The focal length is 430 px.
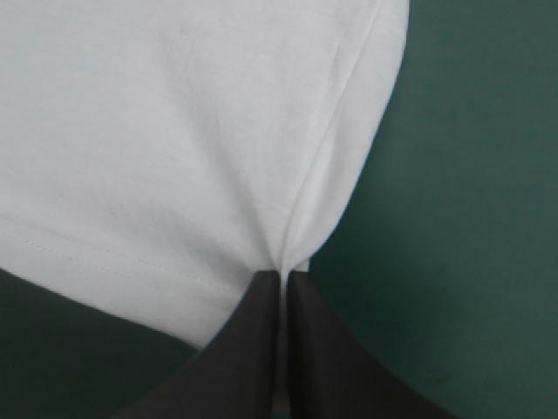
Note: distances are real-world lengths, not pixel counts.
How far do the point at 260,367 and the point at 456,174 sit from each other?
149mm

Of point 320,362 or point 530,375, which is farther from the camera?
point 530,375

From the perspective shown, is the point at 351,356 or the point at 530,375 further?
the point at 530,375

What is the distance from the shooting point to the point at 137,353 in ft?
0.693

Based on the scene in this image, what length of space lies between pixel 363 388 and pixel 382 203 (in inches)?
5.44

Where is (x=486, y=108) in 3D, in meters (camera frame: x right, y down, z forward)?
(0.093, -0.036, 0.195)

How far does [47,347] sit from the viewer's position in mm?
223

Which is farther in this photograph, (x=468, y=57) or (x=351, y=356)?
(x=468, y=57)

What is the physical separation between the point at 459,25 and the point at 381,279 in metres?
0.123

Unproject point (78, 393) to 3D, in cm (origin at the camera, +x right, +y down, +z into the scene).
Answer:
(-10.0, 10.2, 21.7)

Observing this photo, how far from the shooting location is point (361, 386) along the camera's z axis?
0.068m

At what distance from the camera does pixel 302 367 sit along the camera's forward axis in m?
0.074

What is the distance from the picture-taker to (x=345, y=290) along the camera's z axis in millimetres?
199

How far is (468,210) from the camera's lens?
192mm

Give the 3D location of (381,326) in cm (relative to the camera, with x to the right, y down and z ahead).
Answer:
(4.6, 6.2, 19.5)

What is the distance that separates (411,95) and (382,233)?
66 mm

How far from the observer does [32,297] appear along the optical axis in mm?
222

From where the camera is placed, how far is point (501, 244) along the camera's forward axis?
188 millimetres

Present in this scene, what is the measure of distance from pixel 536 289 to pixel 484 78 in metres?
0.095

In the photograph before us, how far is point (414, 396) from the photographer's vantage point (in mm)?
66
